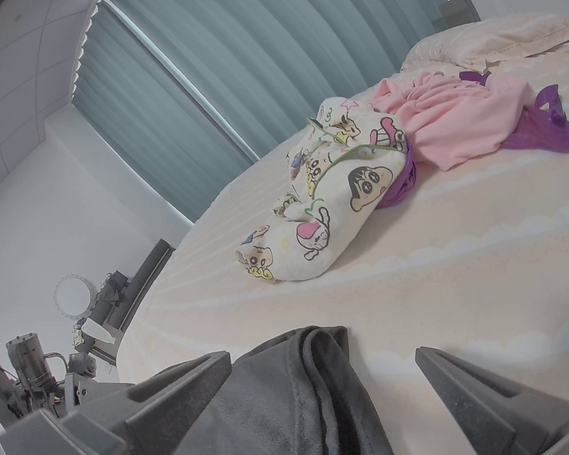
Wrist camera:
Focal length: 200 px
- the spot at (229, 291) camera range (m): 0.32
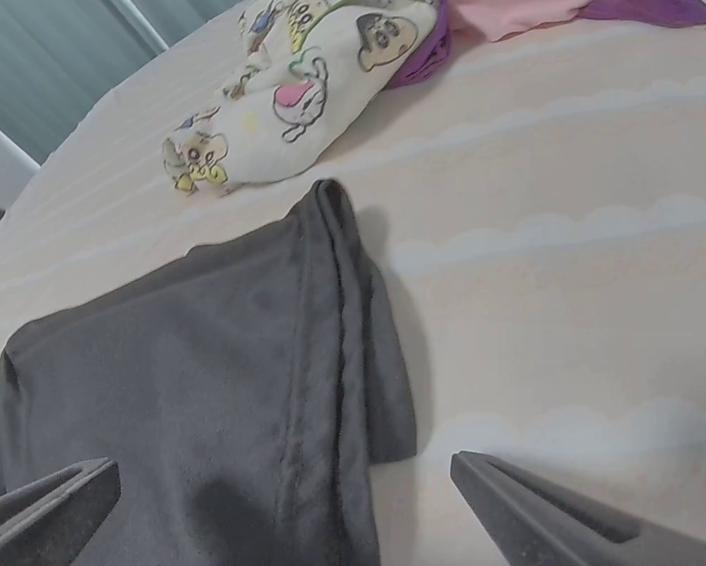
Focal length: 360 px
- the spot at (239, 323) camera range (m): 0.13
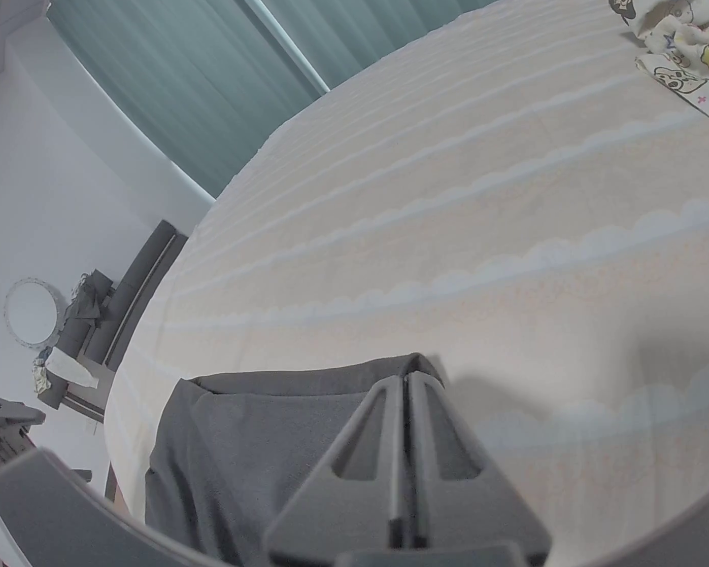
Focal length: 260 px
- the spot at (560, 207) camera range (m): 0.11
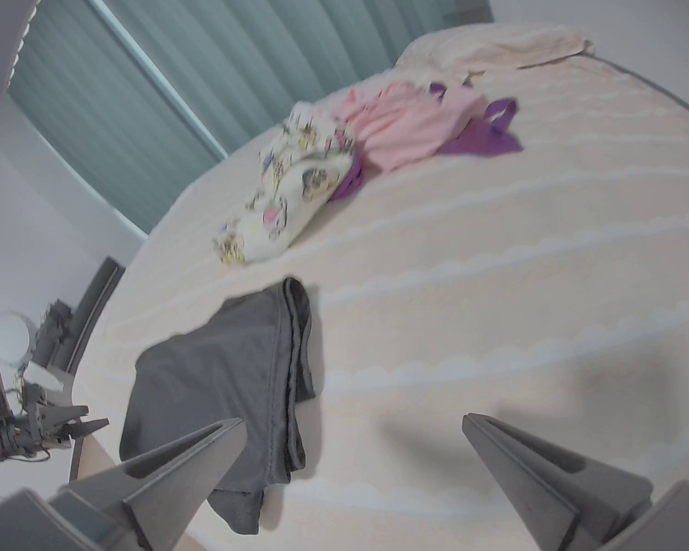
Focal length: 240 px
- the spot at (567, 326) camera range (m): 0.11
